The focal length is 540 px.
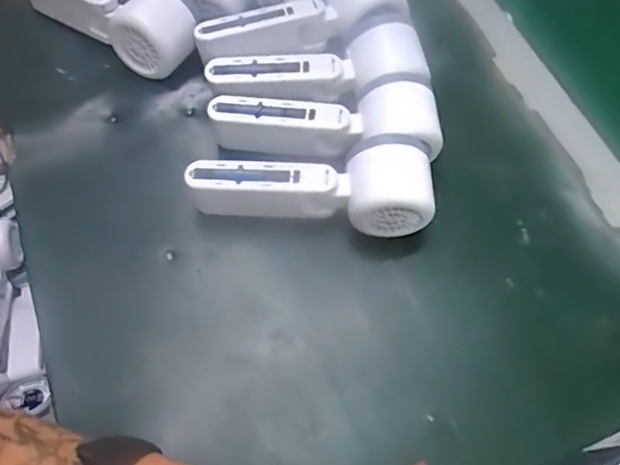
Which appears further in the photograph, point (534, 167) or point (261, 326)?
point (534, 167)

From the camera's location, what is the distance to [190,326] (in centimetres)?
36.1

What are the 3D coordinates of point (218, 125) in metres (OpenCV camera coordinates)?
(-0.067, -0.078, 0.396)

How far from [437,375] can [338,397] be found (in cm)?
6.7

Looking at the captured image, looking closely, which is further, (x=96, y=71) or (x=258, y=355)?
(x=96, y=71)

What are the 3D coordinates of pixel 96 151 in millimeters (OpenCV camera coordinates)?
(-157, -59, 398)

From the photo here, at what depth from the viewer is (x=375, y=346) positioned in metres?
0.36

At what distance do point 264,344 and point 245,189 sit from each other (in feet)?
0.34

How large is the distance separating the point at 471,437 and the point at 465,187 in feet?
0.58

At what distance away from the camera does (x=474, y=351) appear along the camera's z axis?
36.1cm

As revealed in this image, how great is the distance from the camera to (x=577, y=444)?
333mm

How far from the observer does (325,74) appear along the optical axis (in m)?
0.40

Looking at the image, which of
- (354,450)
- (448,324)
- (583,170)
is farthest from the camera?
(583,170)

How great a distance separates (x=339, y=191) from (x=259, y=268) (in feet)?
0.26

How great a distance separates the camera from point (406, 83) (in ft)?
1.25

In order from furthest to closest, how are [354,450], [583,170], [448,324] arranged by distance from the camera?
1. [583,170]
2. [448,324]
3. [354,450]

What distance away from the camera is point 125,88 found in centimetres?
43.9

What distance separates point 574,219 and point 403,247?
129mm

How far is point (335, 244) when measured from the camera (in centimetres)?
38.6

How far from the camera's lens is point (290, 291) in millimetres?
373

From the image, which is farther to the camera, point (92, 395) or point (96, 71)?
point (96, 71)

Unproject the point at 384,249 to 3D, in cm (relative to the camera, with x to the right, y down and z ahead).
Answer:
(5.3, 1.2, 38.6)
